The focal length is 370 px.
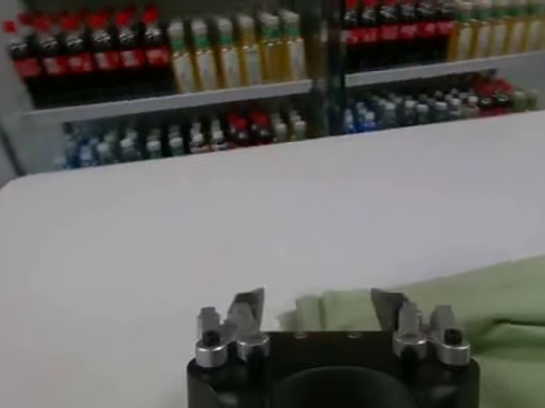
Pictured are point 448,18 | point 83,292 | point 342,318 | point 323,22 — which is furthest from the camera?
point 448,18

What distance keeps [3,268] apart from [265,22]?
3.439ft

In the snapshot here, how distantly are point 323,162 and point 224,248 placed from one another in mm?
214

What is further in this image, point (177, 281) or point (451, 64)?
point (451, 64)

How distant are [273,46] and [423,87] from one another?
74.3 centimetres

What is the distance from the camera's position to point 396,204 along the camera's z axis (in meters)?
0.40

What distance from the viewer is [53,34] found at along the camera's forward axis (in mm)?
1080

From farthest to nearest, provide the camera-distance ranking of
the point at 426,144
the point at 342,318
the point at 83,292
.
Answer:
the point at 426,144, the point at 83,292, the point at 342,318

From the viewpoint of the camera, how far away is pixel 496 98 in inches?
54.56

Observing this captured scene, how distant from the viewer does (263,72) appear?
1.22 meters

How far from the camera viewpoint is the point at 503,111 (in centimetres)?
141.1

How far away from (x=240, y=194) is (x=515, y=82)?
1.65 m

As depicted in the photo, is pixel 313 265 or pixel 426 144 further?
pixel 426 144

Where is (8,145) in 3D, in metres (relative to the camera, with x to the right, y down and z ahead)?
(-0.757, -0.166, 1.103)

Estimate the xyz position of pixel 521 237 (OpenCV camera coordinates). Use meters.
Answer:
(0.240, 0.033, 0.334)

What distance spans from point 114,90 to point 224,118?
38.6 cm

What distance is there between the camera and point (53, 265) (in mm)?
365

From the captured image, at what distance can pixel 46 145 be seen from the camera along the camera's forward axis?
123.5 centimetres

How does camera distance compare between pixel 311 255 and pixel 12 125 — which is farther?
pixel 12 125

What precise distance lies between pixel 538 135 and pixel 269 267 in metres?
0.48

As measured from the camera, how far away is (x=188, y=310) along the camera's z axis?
29.8 cm

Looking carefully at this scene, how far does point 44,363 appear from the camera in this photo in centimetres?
26.9

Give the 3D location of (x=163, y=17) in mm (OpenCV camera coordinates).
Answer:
(-387, -669, 1347)
